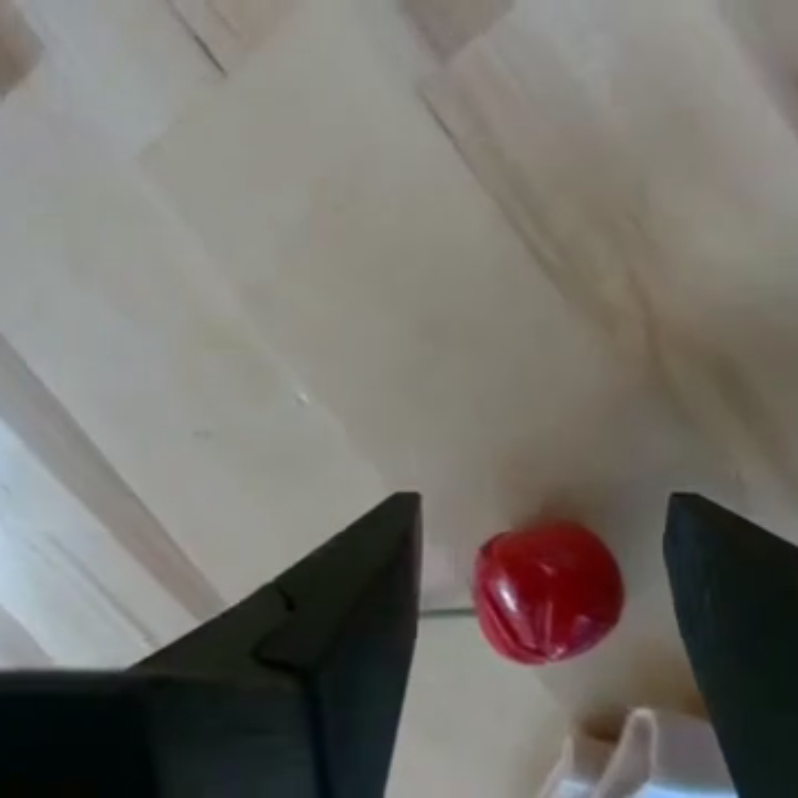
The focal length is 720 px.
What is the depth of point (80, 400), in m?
0.143
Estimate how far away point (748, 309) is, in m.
0.122
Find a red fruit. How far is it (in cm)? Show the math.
Location: (548, 590)
Opposite edges: (476, 613), (616, 570)
Size in the image = √((616 − 476)² + (613 − 570)²) = 146 px
Physical size ≈ 2.5 cm
Depth = focal length × physical size / size in the image = 720 × 2.5 / 146 = 12.3 cm
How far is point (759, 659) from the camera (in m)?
0.078
